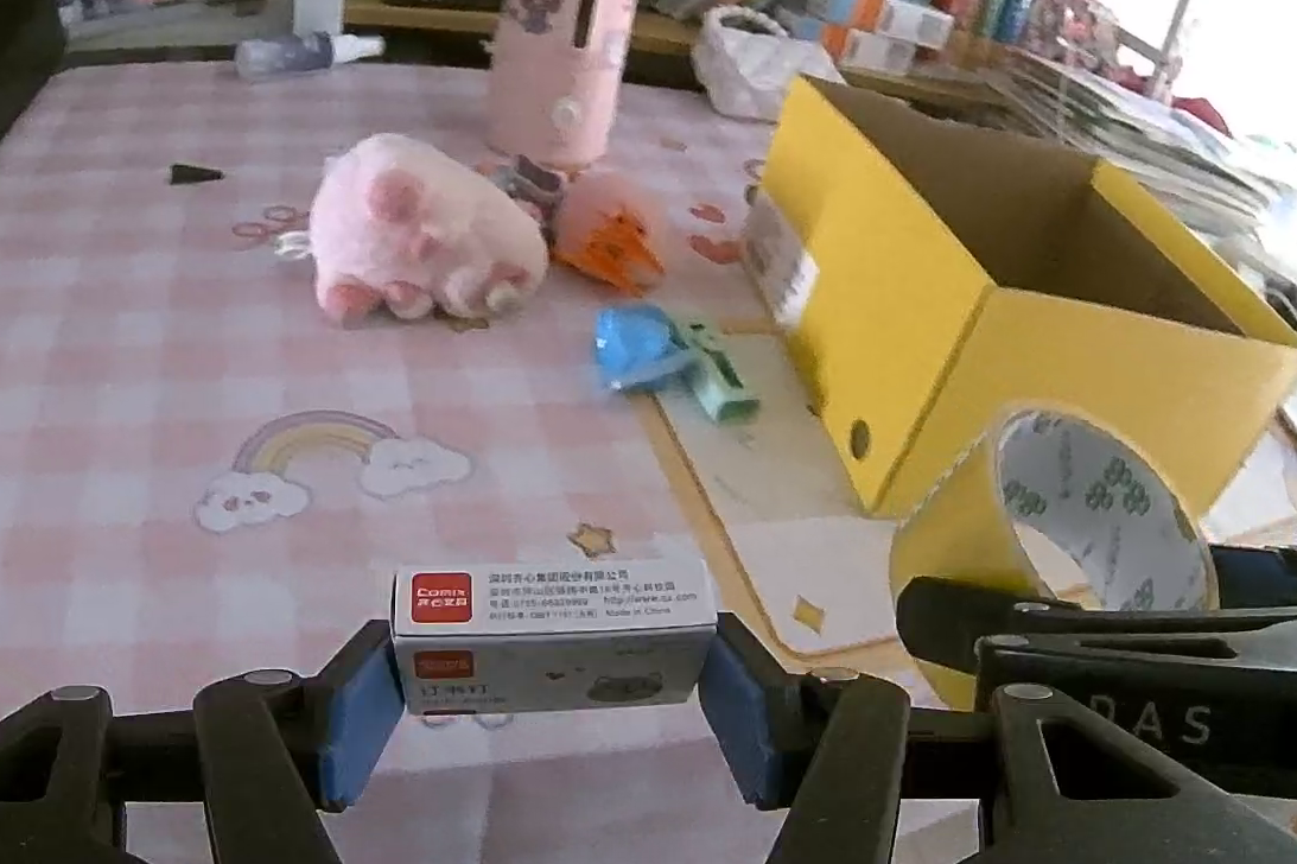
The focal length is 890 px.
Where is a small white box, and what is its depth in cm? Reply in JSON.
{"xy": [504, 634], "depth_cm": 12.8}
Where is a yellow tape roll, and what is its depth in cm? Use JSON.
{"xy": [1051, 474], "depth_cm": 22.8}
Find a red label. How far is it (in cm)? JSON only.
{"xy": [438, 597], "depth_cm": 13.3}
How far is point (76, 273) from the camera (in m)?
0.39
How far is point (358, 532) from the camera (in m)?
0.30
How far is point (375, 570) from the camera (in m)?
0.29
